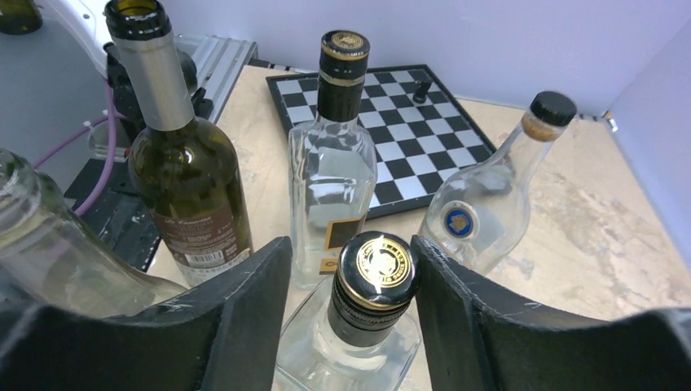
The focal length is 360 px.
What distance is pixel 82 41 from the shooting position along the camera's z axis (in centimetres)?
37.9

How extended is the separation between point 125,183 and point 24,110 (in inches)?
8.41

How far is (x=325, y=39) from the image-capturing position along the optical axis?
7.95 inches

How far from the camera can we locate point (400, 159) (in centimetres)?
51.7

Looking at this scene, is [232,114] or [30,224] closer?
[30,224]

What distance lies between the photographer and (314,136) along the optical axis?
0.249 meters

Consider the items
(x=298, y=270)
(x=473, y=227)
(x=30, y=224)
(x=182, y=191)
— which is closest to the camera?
(x=30, y=224)

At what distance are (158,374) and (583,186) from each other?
653 millimetres

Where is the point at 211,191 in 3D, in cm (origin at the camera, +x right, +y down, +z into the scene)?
(-9.9, -0.6, 24.7)

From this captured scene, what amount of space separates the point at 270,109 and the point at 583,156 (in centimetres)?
54.2

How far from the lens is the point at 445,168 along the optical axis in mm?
518

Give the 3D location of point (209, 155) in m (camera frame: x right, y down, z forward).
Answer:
(-0.096, -0.031, 0.238)

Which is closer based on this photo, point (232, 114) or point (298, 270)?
point (298, 270)

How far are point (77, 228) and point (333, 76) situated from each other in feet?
0.479

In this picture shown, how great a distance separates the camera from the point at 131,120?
1.378 ft

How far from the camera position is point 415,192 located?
0.482 m

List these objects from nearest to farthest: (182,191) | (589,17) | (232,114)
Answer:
(182,191), (232,114), (589,17)

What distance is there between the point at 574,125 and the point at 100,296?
0.765 metres

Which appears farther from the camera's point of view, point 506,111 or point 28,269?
point 506,111

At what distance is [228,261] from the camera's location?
318mm

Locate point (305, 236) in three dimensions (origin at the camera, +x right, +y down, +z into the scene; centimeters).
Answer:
(-4.1, 3.2, 31.1)

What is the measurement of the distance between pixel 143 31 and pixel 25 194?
11.1 cm

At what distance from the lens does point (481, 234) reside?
0.302 meters
